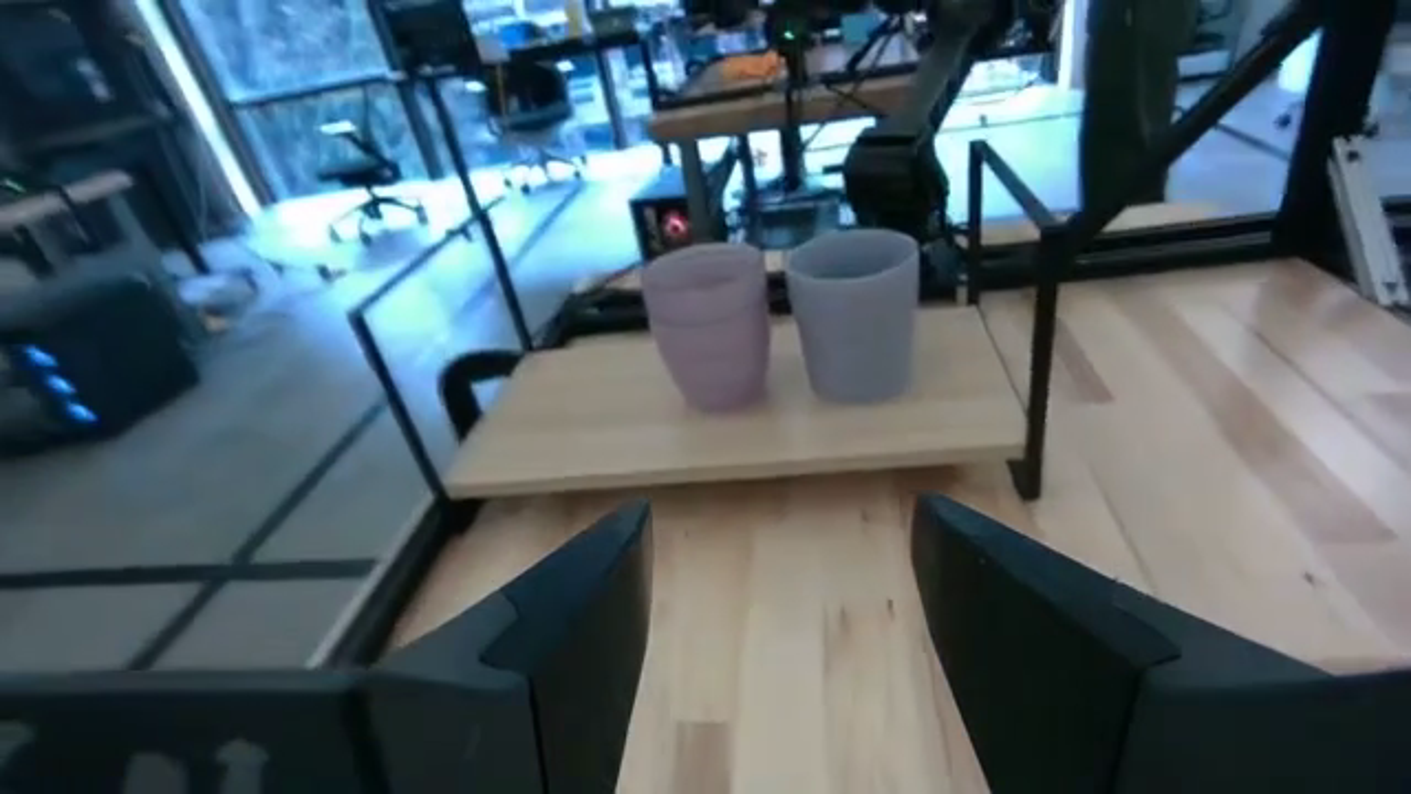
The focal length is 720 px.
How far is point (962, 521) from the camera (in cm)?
9.4
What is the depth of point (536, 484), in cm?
49.1
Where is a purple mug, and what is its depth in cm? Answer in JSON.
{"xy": [728, 272], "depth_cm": 49.9}
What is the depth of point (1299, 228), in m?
0.65
